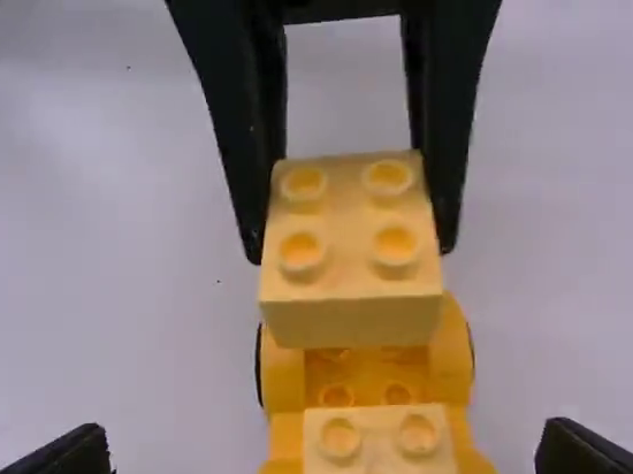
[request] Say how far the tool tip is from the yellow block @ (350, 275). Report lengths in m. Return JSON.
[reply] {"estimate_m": 0.038}
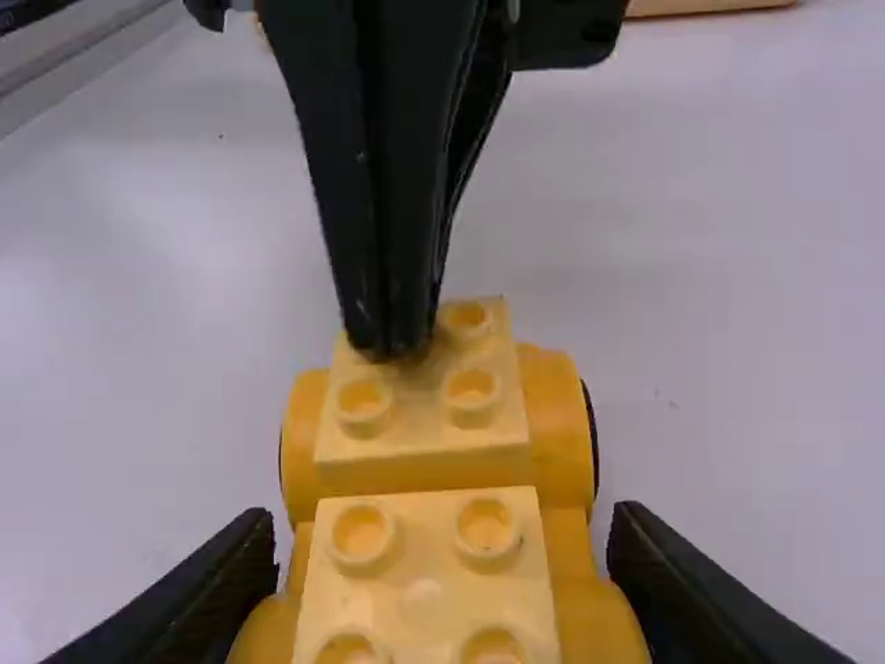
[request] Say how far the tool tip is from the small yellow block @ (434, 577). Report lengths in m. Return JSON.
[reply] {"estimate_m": 0.025}
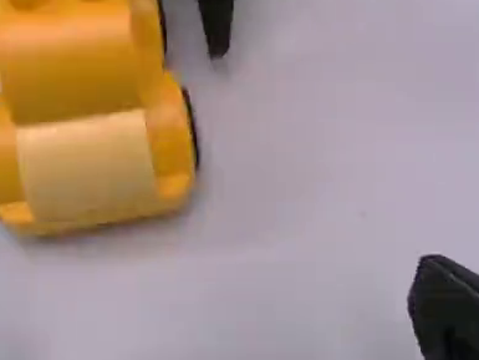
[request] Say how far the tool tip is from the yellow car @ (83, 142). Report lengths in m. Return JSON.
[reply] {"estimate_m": 0.043}
